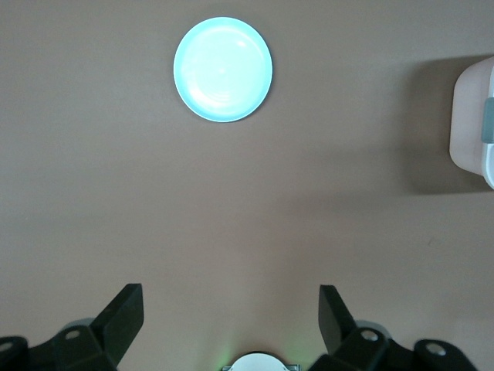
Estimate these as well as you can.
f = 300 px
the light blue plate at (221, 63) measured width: 184 mm
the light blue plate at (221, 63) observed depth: 564 mm
